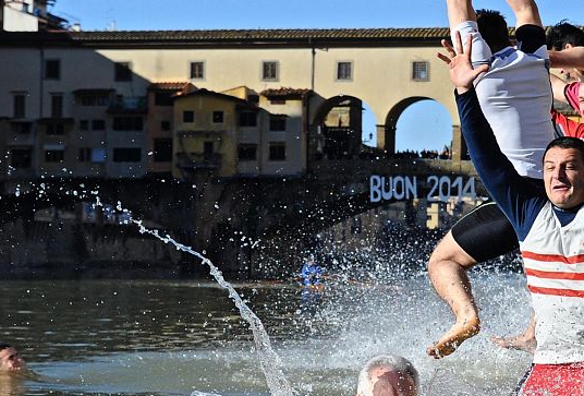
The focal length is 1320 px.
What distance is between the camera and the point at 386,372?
455 cm

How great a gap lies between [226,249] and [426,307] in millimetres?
38339

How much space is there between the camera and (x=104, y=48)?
59.1 meters

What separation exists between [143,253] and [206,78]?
27.0 ft

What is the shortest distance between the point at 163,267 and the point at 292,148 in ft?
25.3

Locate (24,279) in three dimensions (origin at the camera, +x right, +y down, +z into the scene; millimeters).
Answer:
(-8684, 2657, 43281)

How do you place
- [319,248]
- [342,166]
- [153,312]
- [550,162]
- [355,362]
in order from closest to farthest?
[550,162] < [355,362] < [153,312] < [342,166] < [319,248]

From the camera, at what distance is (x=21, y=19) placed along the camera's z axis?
2960 inches

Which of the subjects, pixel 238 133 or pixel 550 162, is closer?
pixel 550 162

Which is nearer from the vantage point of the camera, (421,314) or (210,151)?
(421,314)

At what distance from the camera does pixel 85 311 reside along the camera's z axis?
937 inches

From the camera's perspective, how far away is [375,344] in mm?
12538

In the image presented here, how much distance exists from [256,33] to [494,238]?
170 feet

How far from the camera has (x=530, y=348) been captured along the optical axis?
6809mm

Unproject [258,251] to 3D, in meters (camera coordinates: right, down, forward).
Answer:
(-1.44, 2.32, 57.48)

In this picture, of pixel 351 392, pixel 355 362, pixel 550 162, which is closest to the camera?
pixel 550 162

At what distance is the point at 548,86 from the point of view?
5.55 meters

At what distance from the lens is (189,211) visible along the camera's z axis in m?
55.3

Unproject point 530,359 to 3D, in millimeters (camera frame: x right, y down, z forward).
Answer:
(2021, 1369, 11137)

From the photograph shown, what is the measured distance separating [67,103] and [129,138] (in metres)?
3.44

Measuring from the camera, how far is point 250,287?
130 ft

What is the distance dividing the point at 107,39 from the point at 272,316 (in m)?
39.5

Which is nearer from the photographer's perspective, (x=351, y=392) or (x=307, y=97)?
(x=351, y=392)
